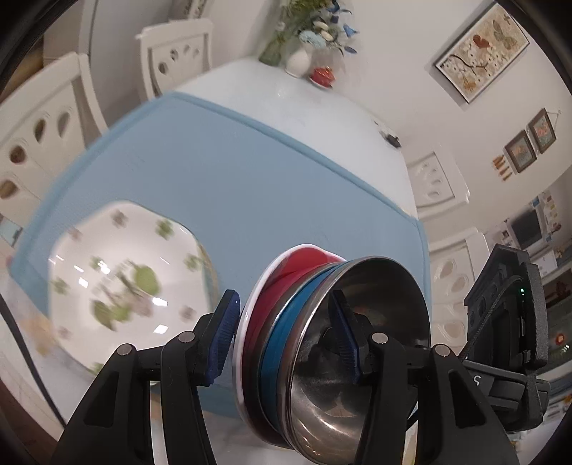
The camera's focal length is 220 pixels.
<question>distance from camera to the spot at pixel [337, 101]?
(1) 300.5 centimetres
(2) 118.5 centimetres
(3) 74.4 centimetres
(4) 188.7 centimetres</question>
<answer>3</answer>
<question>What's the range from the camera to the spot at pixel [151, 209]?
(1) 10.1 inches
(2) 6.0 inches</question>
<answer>1</answer>
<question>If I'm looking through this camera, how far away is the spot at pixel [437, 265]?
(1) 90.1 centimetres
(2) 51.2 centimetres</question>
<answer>2</answer>
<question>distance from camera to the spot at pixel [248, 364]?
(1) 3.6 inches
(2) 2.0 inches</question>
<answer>1</answer>
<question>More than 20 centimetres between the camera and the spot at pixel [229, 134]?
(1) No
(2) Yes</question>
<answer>2</answer>
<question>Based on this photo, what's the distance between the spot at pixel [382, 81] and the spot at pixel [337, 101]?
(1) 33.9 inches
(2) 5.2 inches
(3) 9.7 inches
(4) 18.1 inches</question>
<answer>3</answer>
